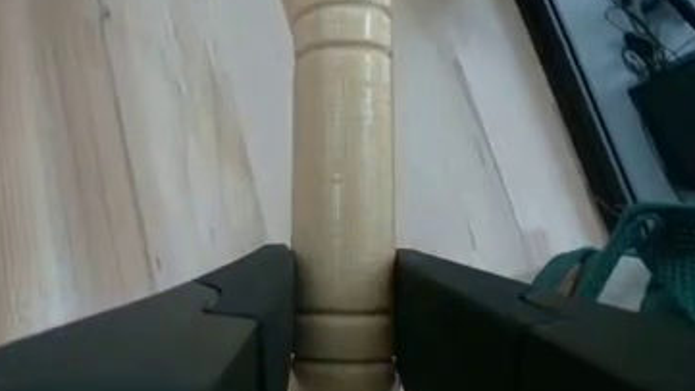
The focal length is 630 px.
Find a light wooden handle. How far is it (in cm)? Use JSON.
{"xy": [345, 390], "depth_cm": 9.2}
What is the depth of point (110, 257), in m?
0.221
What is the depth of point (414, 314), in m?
0.084
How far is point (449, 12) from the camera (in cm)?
40.8
